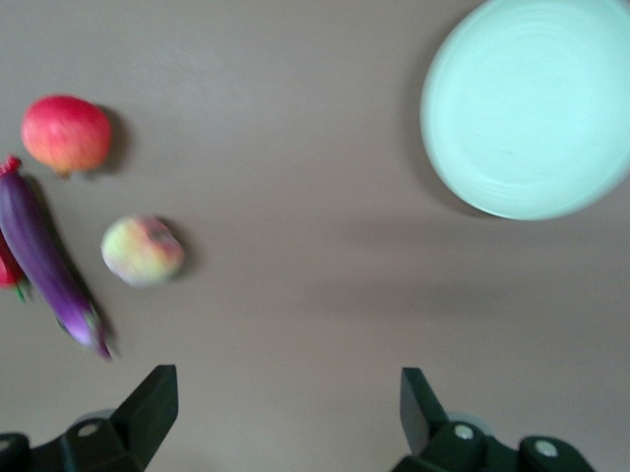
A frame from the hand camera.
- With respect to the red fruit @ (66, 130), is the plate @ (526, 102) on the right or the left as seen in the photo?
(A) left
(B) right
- (B)
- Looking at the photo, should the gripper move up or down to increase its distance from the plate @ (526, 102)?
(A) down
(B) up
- (A)
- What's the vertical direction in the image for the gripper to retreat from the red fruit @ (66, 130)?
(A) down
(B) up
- (A)
